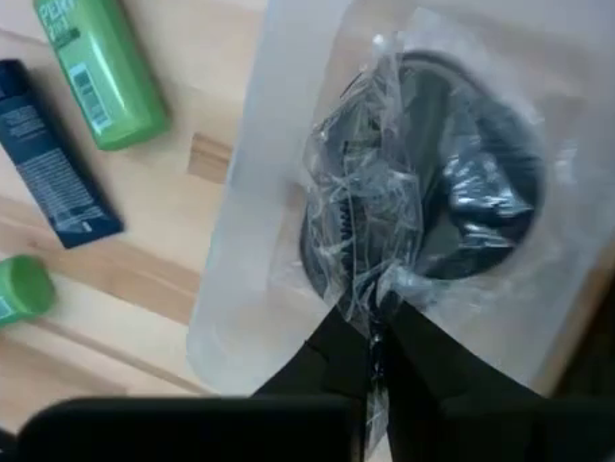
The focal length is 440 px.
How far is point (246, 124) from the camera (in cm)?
22.3
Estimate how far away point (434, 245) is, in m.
0.154
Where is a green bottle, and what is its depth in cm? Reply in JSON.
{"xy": [81, 15], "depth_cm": 20.1}
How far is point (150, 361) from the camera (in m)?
0.275
